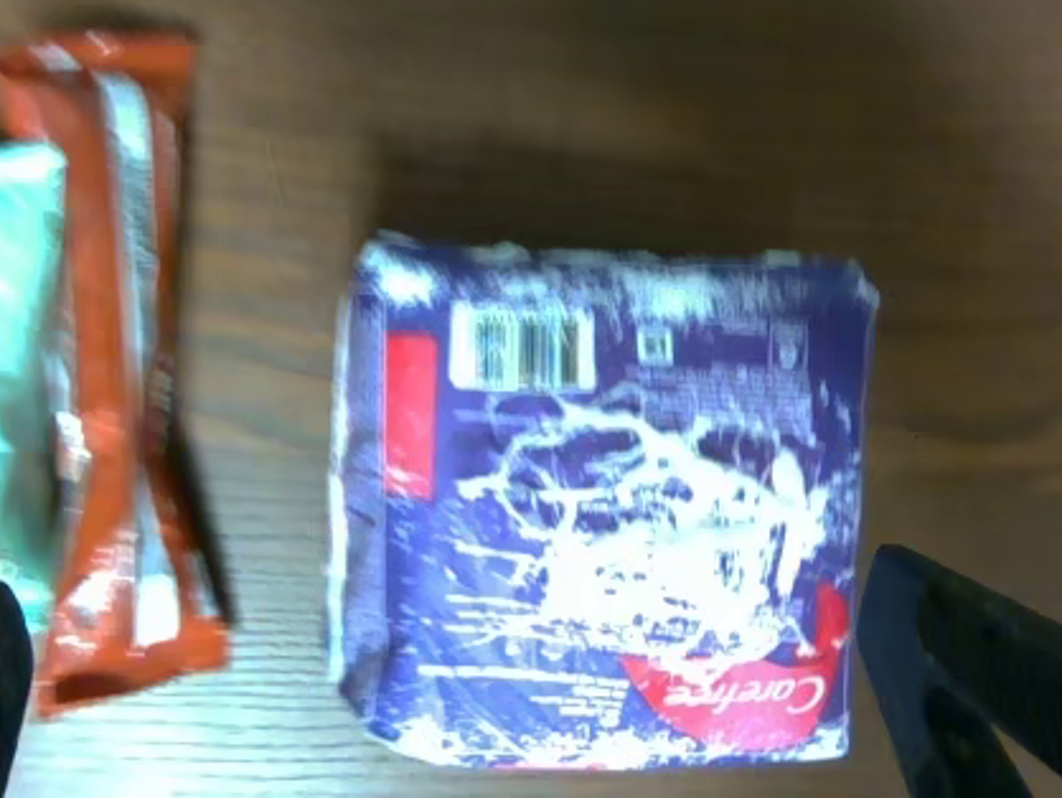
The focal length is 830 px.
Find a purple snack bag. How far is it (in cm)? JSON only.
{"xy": [600, 402], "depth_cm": 18.6}
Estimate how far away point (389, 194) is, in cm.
23.8
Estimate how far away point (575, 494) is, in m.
0.184
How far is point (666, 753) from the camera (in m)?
0.198
